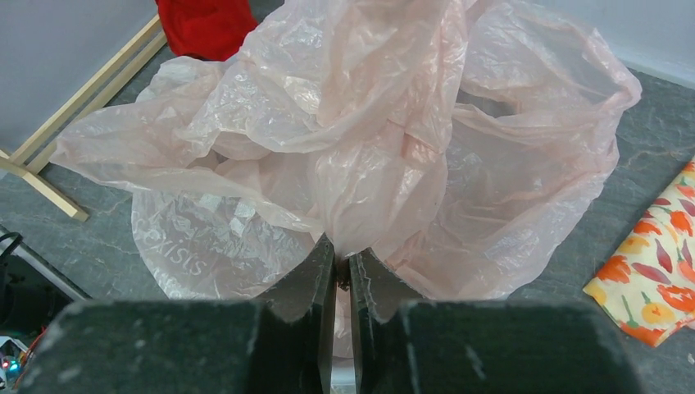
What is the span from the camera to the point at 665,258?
0.402 metres

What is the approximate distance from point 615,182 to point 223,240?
1.712ft

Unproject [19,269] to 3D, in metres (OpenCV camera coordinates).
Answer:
(-0.462, 0.101, 0.497)

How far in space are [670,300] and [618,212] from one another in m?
0.126

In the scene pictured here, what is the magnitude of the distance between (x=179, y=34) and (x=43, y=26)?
0.752 feet

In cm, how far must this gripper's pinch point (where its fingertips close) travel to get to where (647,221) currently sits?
46.2

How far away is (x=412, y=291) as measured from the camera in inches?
3.39

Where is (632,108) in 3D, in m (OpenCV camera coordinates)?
(0.421, -0.131, 0.516)

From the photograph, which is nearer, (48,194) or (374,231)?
(374,231)

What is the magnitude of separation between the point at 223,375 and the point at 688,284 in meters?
0.533

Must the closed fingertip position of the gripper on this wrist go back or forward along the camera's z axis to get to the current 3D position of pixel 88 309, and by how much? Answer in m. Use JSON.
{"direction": "back", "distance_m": 0.116}

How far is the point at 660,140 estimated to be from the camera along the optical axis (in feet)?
1.620

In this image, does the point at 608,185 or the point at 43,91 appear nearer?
the point at 608,185

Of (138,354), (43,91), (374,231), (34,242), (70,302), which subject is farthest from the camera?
(43,91)

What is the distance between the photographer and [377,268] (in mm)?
99

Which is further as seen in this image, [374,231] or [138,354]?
[374,231]

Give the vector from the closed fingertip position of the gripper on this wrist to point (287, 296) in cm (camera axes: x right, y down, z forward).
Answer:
(-1.2, 0.5, -7.0)

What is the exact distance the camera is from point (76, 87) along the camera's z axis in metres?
0.675

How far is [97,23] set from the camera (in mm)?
657

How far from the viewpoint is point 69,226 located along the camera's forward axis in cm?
52.6

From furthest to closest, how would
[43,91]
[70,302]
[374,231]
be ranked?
[43,91], [70,302], [374,231]

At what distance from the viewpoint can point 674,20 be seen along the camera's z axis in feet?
1.605

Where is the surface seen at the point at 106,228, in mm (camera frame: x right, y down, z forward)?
(-354, 45, 520)

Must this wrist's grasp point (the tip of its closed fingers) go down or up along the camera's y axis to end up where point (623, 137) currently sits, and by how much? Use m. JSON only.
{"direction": "up", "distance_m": 0.103}

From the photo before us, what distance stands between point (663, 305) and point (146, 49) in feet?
2.703

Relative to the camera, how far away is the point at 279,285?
89mm

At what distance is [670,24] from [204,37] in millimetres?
698
